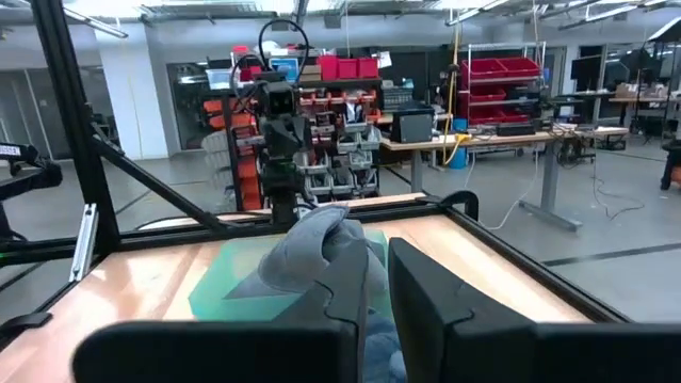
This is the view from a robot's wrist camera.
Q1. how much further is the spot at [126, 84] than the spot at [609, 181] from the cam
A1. 4.4 feet

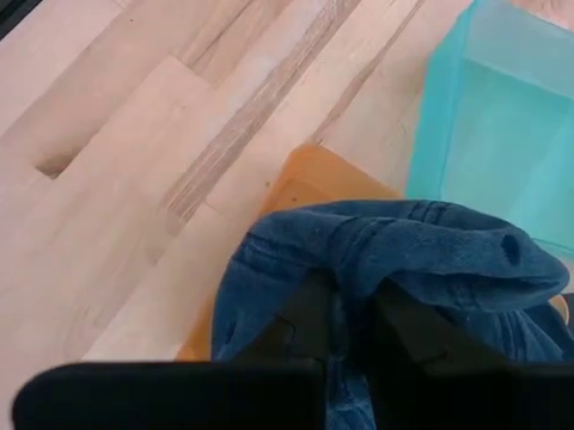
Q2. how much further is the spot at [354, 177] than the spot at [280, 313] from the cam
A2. 0.8 feet

